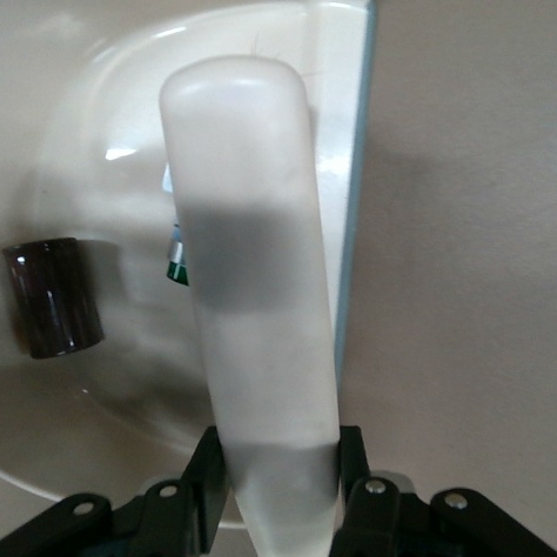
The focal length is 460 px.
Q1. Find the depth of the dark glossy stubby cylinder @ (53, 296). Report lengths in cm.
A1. roughly 19.1 cm

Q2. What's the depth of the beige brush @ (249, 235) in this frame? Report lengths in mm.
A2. roughly 125 mm

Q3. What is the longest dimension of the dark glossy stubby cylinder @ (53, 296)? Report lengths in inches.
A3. roughly 1.9 in

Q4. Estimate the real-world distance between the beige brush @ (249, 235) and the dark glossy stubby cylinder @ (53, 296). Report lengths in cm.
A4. roughly 11.5 cm

